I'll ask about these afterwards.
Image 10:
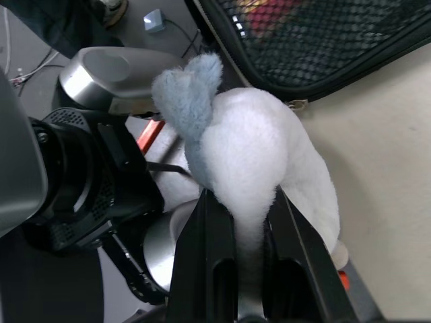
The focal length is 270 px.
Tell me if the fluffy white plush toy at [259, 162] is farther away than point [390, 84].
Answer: no
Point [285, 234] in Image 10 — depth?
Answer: about 6.3cm
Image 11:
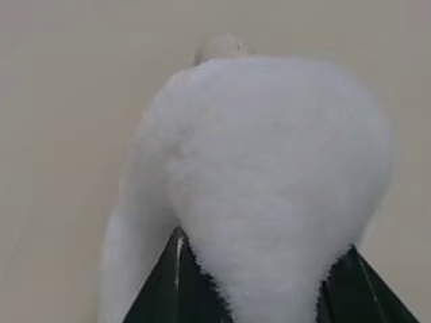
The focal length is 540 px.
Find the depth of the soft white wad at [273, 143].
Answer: about 7.2cm
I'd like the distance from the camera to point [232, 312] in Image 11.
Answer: about 6.4cm
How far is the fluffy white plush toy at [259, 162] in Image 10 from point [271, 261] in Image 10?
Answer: about 2.4cm
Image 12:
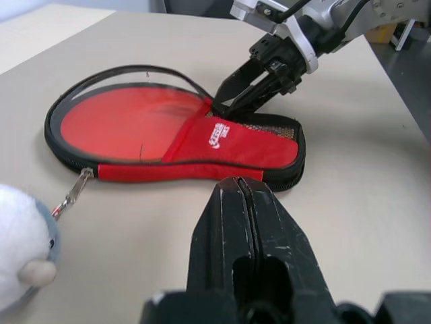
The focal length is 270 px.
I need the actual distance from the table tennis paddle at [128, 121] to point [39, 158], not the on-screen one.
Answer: about 9.6cm
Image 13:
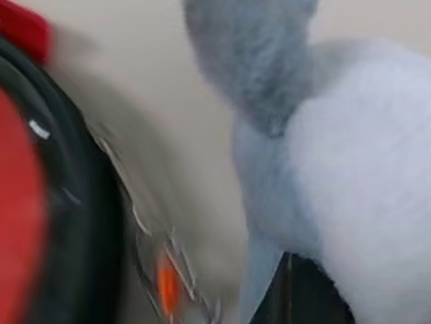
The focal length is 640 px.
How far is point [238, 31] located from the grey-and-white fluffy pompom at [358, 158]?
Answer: about 2.1cm
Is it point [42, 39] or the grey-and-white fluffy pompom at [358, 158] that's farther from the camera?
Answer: point [42, 39]
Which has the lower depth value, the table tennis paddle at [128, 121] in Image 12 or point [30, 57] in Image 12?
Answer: the table tennis paddle at [128, 121] in Image 12
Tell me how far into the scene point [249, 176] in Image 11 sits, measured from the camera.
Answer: about 7.0cm
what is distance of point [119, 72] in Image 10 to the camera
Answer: about 27.9cm
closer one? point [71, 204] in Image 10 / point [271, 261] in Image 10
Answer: point [271, 261] in Image 10
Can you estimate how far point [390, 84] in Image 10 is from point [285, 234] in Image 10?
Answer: about 21.0cm
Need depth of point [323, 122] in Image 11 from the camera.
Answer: about 7.5cm
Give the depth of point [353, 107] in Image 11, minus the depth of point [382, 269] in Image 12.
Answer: -11.6cm
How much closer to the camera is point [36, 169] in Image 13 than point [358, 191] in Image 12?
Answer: 7.6cm
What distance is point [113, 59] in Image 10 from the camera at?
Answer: about 28.1cm
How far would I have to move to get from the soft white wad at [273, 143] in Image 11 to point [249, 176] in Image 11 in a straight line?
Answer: about 0.6cm
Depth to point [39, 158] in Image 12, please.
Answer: about 26.3cm
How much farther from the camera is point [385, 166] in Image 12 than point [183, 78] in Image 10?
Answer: 19.4cm
